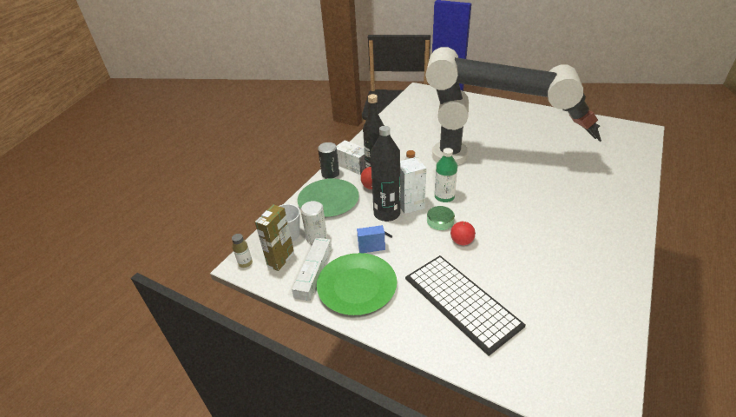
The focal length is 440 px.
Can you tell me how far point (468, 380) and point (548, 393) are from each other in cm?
16.9

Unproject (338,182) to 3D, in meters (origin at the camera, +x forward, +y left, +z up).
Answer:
(1.560, 0.106, 0.094)

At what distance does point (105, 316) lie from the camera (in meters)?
2.307

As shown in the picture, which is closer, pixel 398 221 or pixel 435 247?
pixel 435 247

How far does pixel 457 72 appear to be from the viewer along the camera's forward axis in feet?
4.653

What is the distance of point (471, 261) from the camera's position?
125.2 cm

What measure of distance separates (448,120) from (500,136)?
0.356 meters

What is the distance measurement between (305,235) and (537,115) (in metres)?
1.166

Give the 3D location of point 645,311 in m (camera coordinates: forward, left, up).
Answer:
(1.096, -0.692, -0.257)

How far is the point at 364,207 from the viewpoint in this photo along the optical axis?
1464 millimetres

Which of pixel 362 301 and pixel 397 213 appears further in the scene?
pixel 397 213

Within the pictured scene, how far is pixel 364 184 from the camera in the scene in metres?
1.505

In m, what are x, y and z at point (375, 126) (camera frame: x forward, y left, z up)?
(1.459, -0.025, 0.273)

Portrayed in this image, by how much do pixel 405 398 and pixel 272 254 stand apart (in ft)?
3.446

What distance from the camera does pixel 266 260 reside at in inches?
49.40

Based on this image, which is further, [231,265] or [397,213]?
[397,213]

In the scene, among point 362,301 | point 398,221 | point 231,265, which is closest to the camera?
point 362,301

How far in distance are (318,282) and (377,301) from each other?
0.172 metres

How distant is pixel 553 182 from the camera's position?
4.983 ft

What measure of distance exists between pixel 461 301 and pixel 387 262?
23.4 centimetres

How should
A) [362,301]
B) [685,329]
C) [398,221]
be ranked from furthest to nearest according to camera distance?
[685,329] → [398,221] → [362,301]

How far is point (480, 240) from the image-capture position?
1318 millimetres

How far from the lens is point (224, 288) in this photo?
2.414 meters
